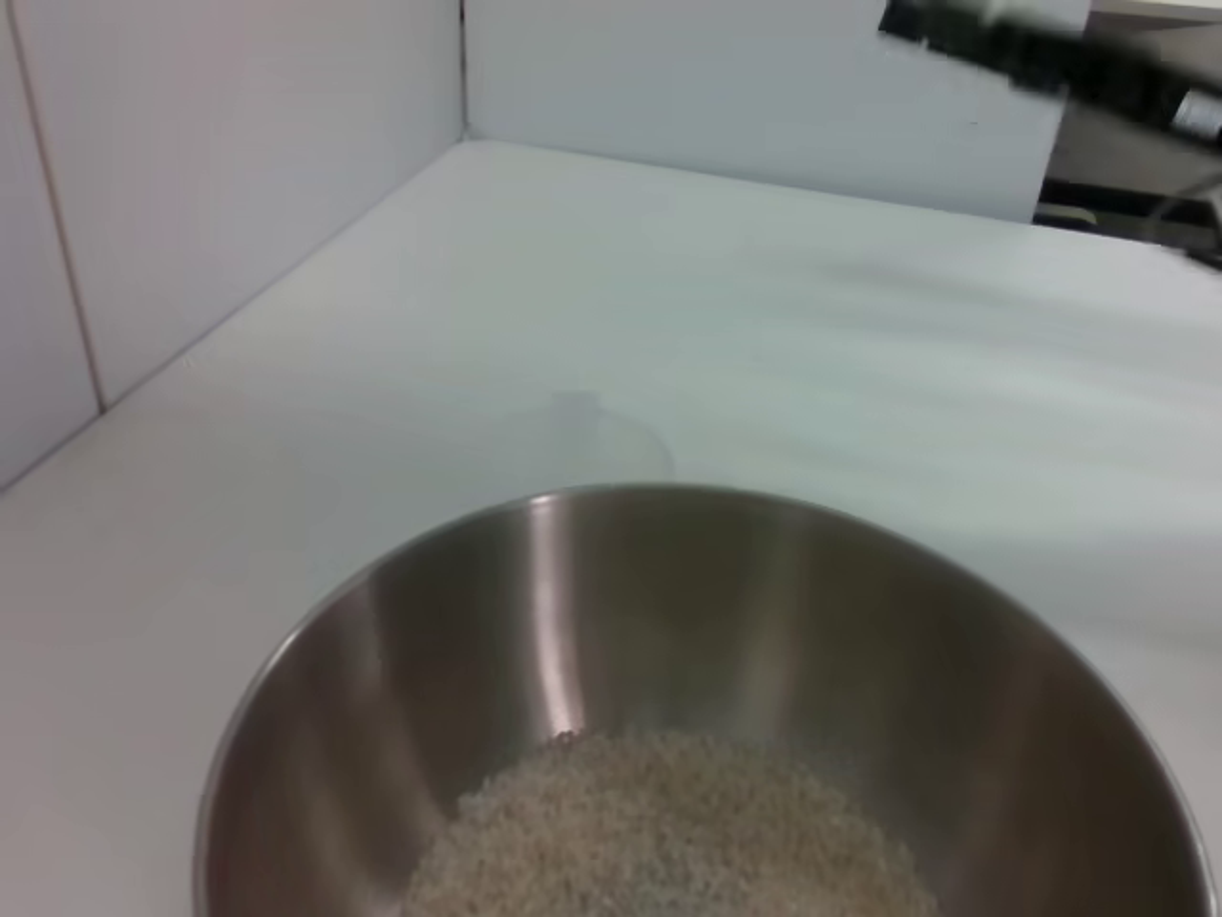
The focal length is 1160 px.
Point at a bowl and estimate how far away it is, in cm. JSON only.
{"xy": [575, 633], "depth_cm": 37.9}
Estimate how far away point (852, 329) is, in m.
0.62
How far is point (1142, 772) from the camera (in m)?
0.29
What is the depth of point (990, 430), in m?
0.55
